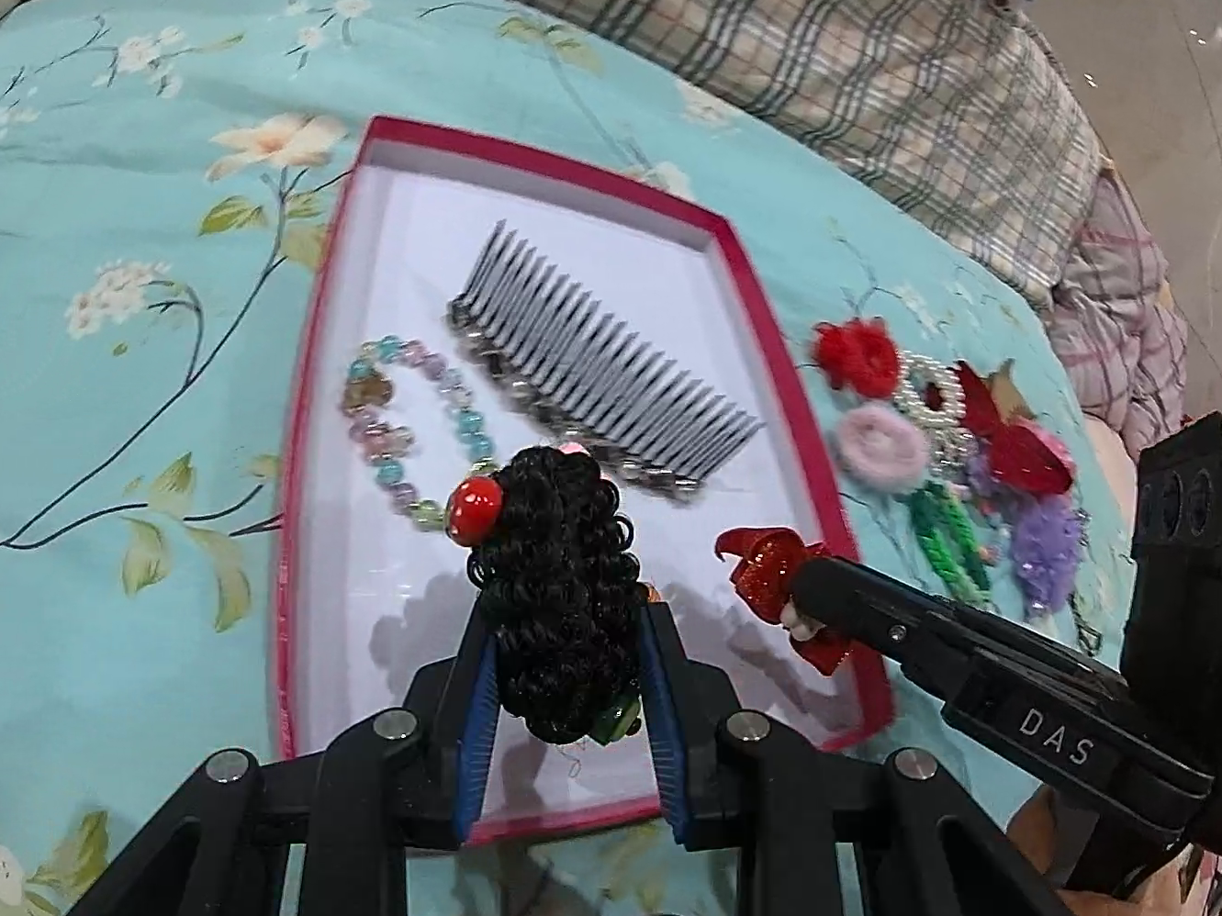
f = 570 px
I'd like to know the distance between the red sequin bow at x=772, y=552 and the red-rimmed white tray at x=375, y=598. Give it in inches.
Approx. 4.9 in.

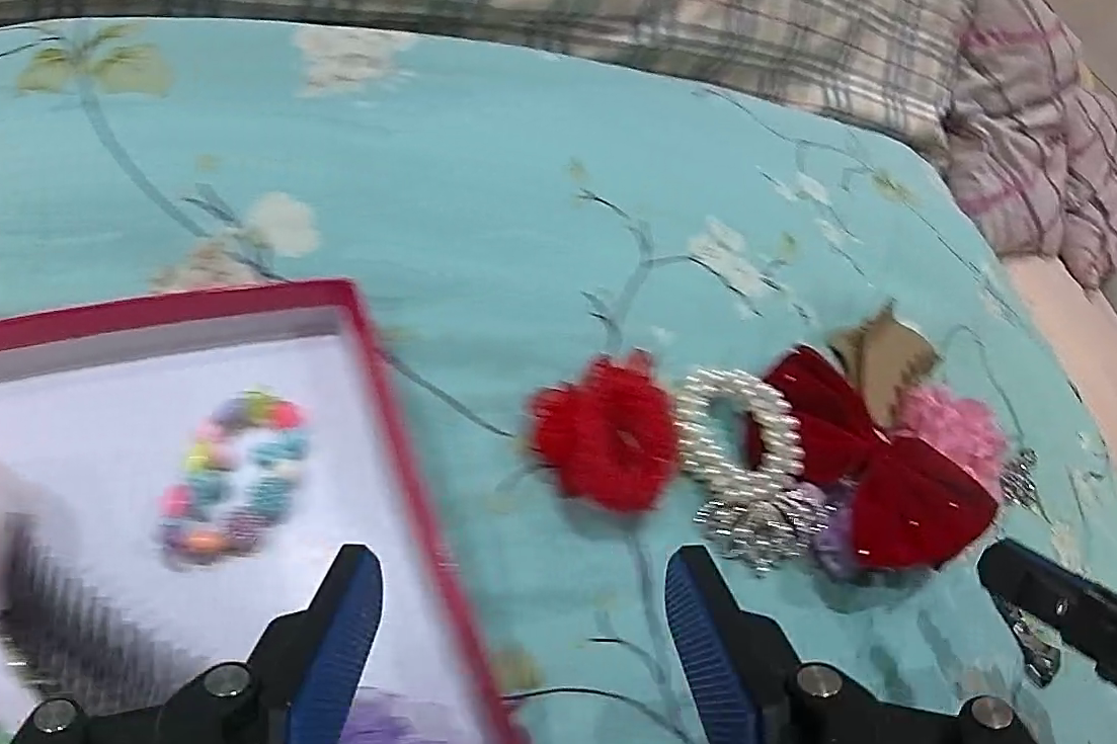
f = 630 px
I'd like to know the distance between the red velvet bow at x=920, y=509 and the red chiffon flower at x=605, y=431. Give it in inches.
Approx. 5.6 in.

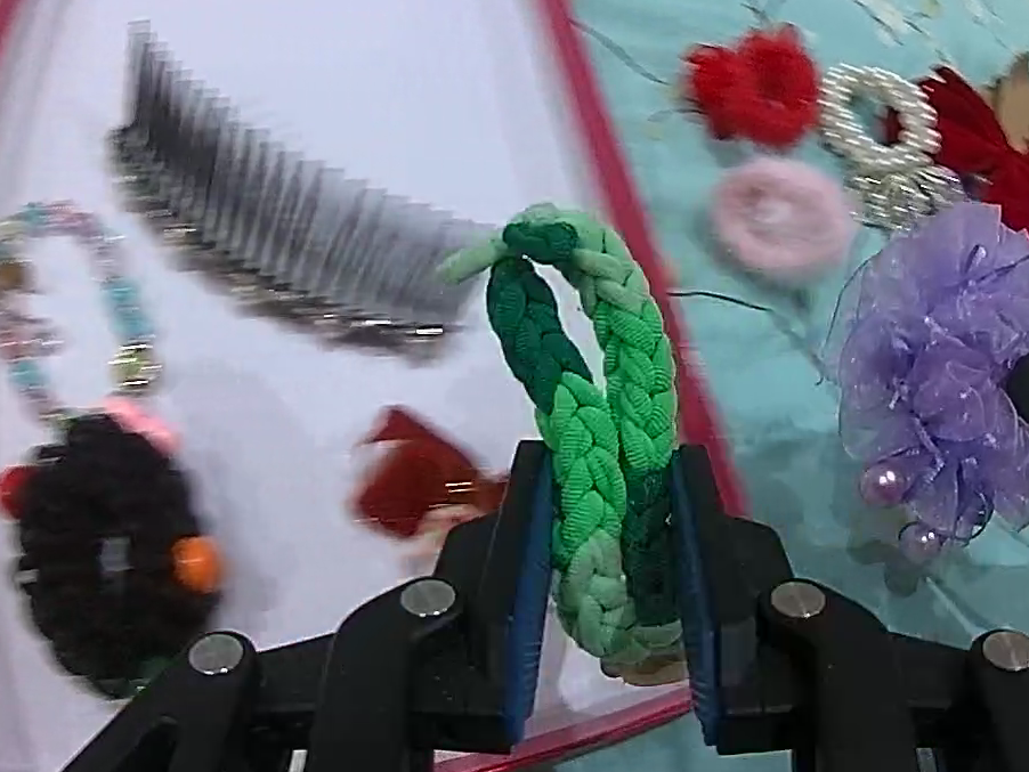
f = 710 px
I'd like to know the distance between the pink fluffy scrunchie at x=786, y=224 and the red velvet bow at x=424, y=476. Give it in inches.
Approx. 5.6 in.

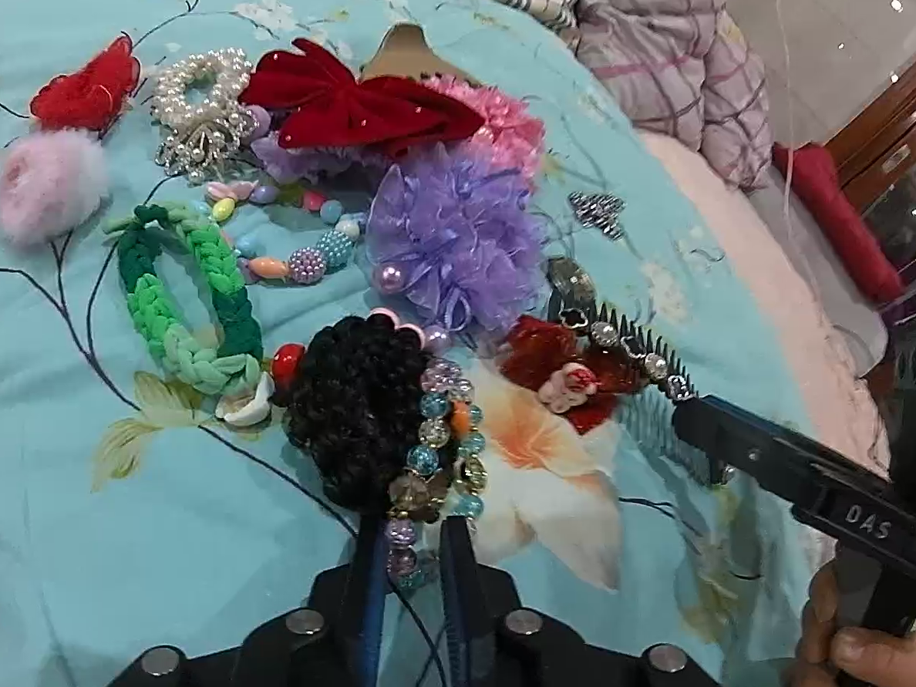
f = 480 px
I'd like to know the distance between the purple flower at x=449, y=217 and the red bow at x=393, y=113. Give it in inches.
Approx. 2.1 in.

